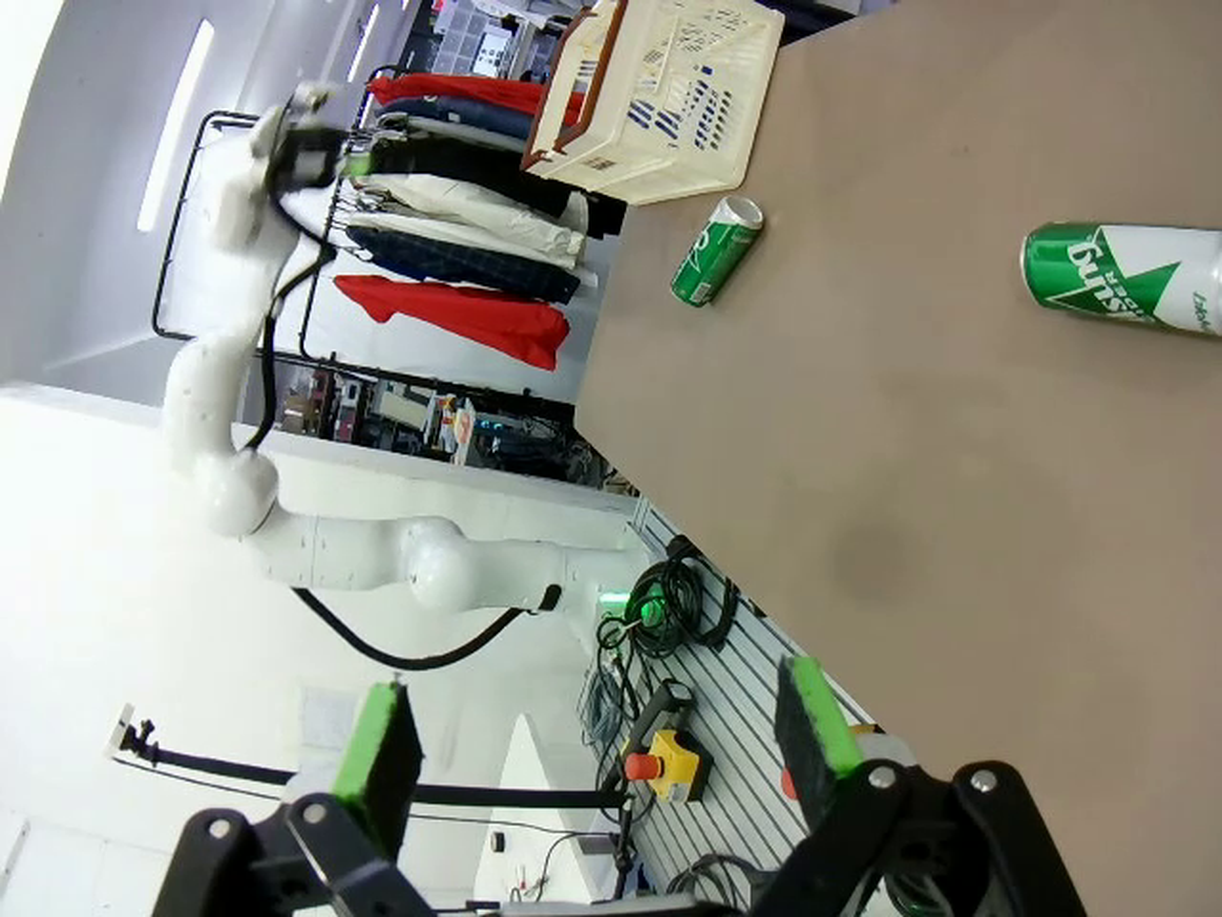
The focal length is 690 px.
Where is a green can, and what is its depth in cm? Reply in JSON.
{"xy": [732, 230], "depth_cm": 69.1}
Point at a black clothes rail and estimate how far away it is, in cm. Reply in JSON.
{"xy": [489, 400], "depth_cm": 314.2}
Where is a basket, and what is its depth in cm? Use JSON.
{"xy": [673, 75], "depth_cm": 69.3}
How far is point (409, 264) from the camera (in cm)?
202.9
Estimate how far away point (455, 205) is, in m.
1.893
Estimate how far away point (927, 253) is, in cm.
46.7
